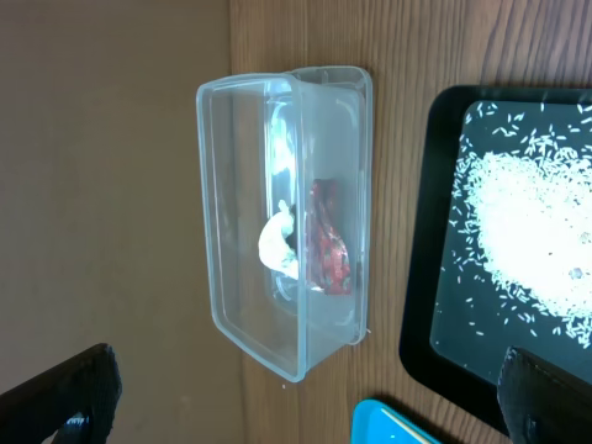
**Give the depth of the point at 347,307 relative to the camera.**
It's about 46.4 centimetres away.

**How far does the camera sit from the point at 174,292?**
It's roughly 62.2 centimetres from the lens.

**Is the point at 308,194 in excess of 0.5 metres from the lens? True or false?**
False

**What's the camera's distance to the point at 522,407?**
Looks like 8.3 centimetres.

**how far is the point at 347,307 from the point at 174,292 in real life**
It comes to 29.3 centimetres.

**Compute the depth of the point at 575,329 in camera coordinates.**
It's about 30.3 centimetres away.

